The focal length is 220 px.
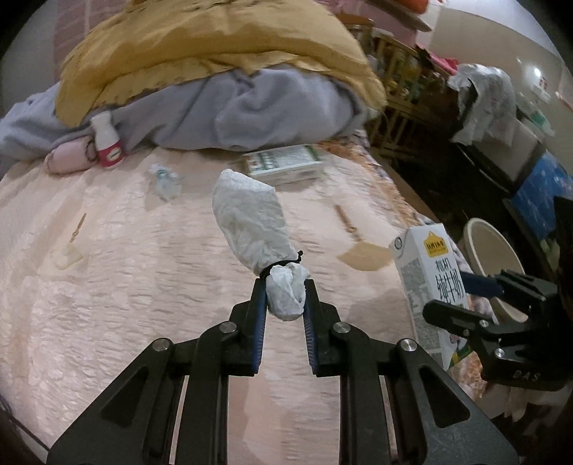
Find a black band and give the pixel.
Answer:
(273, 265)

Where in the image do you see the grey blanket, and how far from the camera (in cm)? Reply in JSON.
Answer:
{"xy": [251, 114], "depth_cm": 26.3}

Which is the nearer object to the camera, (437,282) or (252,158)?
(437,282)

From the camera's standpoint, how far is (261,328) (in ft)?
0.275

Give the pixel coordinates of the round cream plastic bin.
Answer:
(491,250)

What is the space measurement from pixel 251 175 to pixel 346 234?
140mm

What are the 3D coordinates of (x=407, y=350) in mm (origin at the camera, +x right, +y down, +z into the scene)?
(43, 41, 60)

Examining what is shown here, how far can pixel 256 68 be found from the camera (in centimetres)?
25.2

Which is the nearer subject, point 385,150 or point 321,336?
point 321,336

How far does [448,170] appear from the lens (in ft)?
3.499

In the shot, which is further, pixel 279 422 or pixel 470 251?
pixel 470 251

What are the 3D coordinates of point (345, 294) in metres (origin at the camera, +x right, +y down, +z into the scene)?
(0.061, 0.060, 0.204)

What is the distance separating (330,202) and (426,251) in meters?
0.163

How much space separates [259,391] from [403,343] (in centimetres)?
12.6

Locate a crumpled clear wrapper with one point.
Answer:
(165, 181)

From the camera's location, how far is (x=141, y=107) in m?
0.257

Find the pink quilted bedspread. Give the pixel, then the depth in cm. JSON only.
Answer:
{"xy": [125, 286], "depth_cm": 18.3}

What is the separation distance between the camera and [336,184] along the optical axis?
1.003ft

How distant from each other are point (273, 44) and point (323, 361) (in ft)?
1.265

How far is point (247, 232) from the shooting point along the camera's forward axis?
11.8 centimetres

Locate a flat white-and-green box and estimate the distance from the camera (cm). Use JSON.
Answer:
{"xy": [283, 166], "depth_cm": 28.7}

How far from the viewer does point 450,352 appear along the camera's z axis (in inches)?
4.28

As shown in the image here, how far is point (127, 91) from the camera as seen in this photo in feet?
0.801
